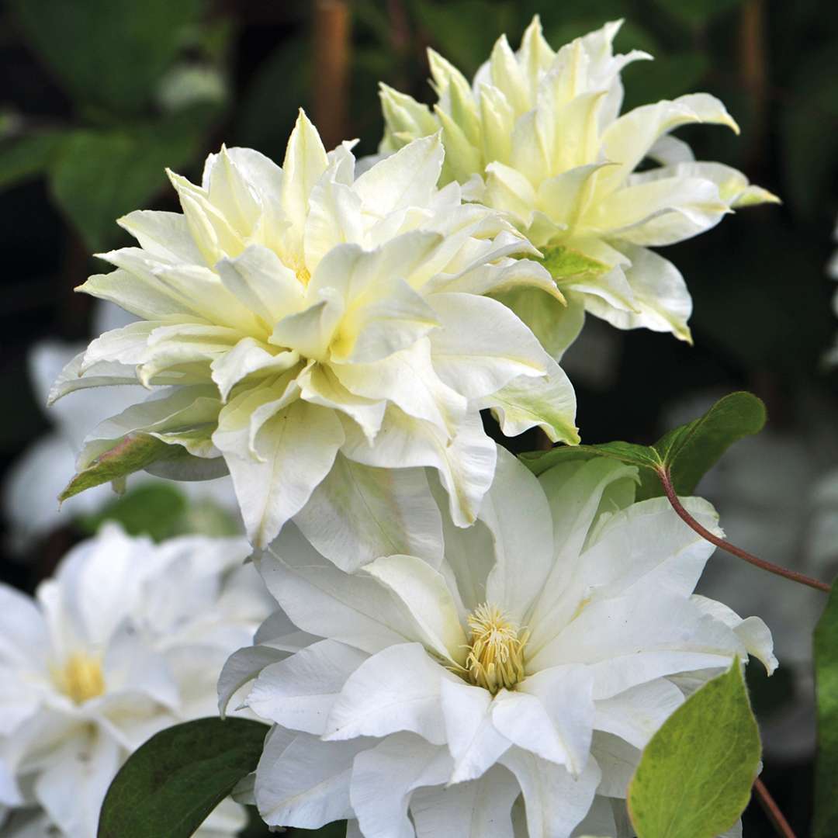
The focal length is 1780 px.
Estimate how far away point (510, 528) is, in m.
0.469
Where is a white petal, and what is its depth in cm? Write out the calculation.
Pixel: (640, 641)
Edge pixels: (528, 661), (732, 632)
Span in pixels = sqrt((732 - 528)^2 + (661 - 632)^2) = 206 px
True span ≈ 5.1 cm
Depth = focal length * true span / span in pixels = 1780 * 5.1 / 206 = 44.1 cm
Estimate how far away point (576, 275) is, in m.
0.482
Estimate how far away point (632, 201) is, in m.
0.509
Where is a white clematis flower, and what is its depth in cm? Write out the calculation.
Pixel: (320, 329)
Edge pixels: (94, 342), (534, 337)
Span in pixels = sqrt((534 - 94)^2 + (342 - 337)^2) = 440 px
True span ≈ 10.8 cm
Depth = focal length * true span / span in pixels = 1780 * 10.8 / 440 = 43.7 cm
